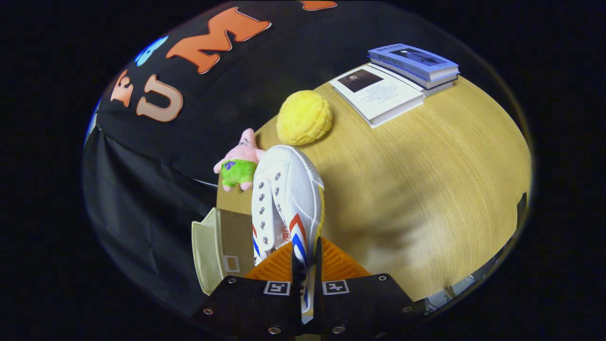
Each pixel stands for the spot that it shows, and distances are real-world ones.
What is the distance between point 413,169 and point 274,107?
25.18 inches

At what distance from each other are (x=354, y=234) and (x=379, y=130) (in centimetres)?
24.9

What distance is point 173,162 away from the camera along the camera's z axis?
809 mm

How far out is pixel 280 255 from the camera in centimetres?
10.7

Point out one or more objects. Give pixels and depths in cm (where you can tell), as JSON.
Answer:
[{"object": "table", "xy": [426, 190], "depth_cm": 20.7}, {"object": "white shoe", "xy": [286, 199]}]

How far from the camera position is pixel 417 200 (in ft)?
0.698

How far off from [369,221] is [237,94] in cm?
71.7

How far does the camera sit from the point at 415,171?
0.228 m

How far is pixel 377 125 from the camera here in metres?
0.299

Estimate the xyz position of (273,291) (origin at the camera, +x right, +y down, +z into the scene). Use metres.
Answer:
(-0.018, 0.069, 0.058)

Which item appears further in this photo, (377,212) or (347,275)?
(377,212)

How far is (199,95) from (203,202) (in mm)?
794

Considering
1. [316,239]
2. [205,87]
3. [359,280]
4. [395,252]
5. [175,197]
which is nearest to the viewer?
[359,280]

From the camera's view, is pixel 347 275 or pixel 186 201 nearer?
pixel 347 275

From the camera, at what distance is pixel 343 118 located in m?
0.364

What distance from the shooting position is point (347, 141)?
334 mm

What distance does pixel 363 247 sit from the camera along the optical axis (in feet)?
0.798

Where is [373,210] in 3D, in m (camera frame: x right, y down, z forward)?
(0.119, 0.069, 0.255)
